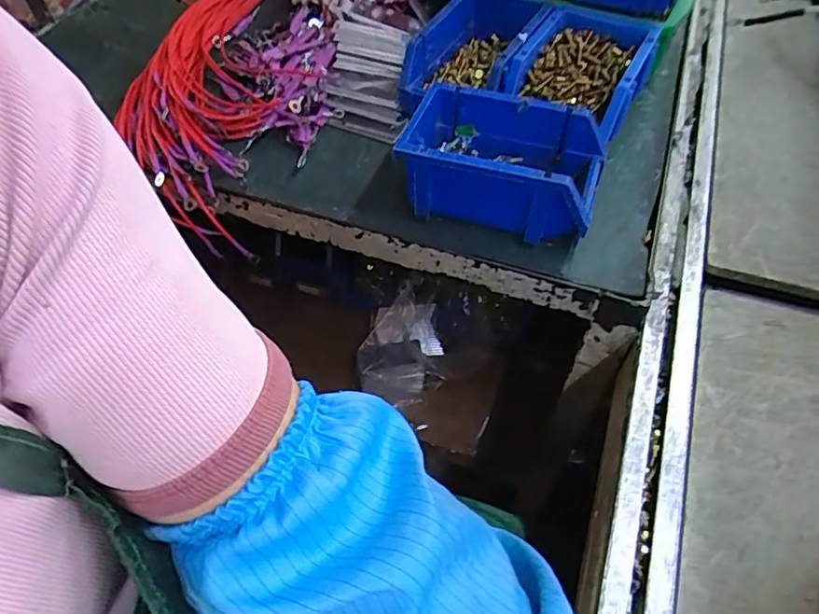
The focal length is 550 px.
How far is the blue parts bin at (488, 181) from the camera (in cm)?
46.6
